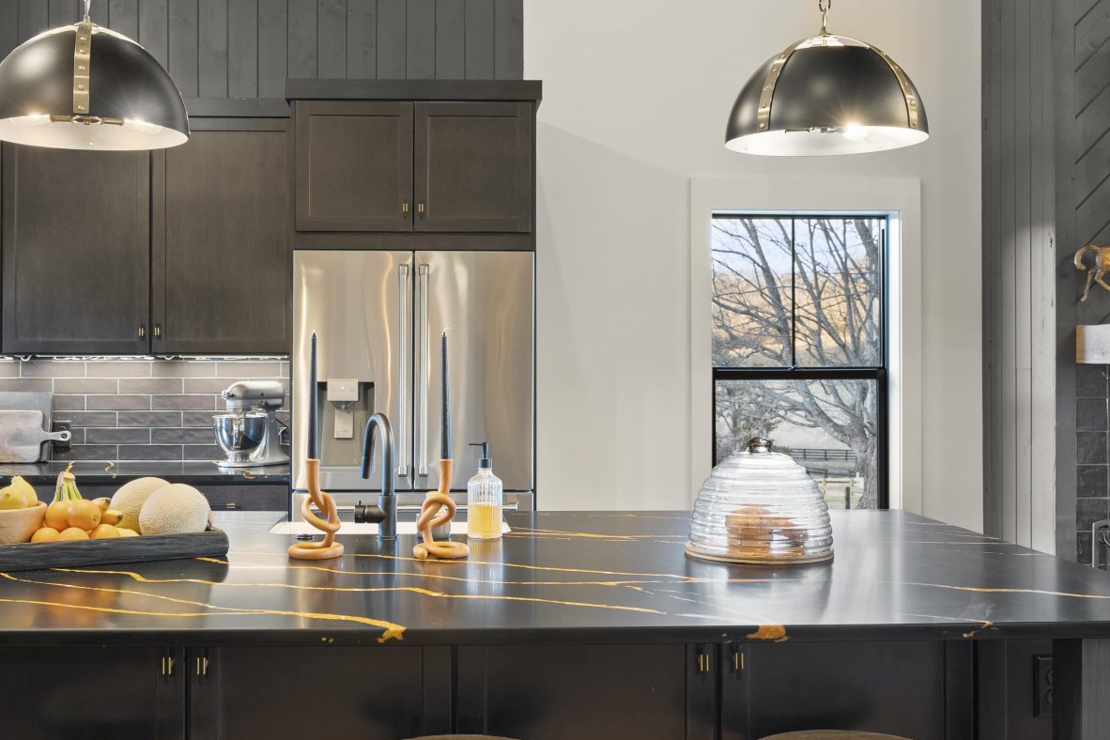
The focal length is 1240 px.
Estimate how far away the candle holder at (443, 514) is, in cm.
261.9
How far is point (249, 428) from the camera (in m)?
4.996
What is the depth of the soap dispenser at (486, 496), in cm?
272.5
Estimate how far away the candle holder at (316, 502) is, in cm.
266.0
